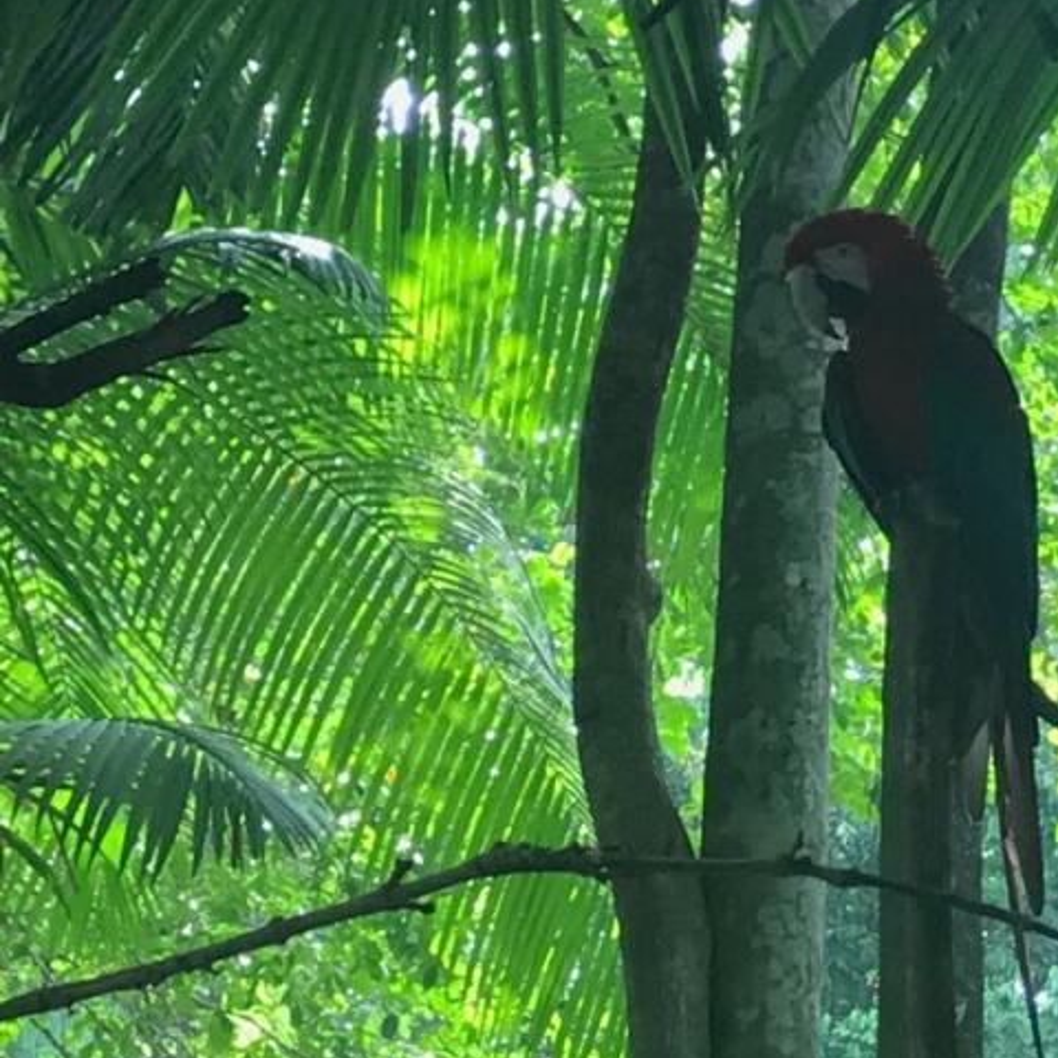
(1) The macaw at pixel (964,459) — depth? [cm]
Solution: 339
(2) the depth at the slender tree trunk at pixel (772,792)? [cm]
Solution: 386
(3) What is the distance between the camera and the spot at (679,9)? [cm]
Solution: 317
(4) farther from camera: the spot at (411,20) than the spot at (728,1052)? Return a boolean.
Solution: False
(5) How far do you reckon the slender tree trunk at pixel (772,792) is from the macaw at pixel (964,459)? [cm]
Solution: 63
